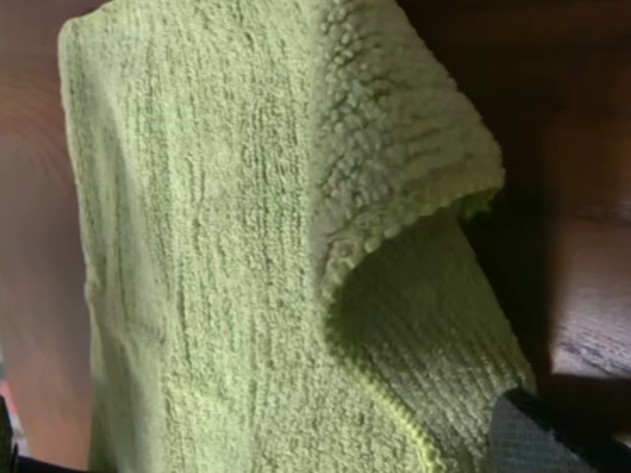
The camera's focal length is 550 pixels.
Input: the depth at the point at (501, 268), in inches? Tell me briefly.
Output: The estimated depth of the point at (501, 268) from the camera is 3.9 in.
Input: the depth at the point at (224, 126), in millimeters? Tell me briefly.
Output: Seen from the camera, the point at (224, 126) lies at a depth of 165 mm.
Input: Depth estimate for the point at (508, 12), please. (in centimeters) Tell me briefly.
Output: The estimated depth of the point at (508, 12) from the camera is 9.0 cm.
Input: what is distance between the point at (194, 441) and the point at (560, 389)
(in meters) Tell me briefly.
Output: Going straight from the point at (194, 441) to the point at (560, 389) covers 0.160 m.
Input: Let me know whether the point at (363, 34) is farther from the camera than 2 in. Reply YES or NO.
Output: YES
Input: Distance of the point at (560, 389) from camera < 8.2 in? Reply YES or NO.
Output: YES
